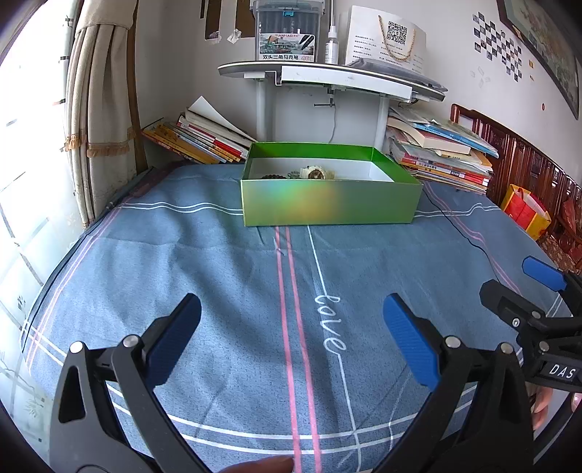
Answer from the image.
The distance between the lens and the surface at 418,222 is 34.4 cm.
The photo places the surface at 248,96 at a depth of 55.3 cm.
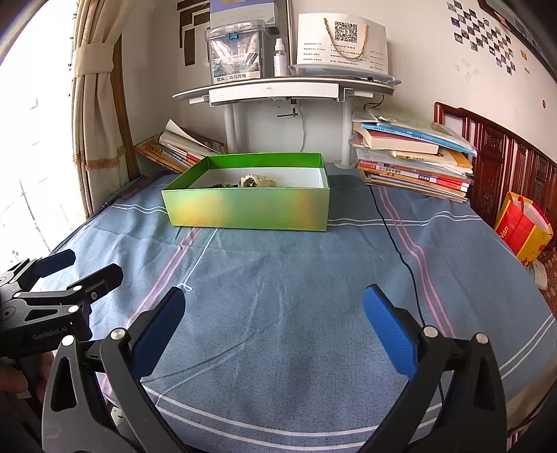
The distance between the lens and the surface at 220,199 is 31.8 cm.
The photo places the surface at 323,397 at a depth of 13.4 cm.
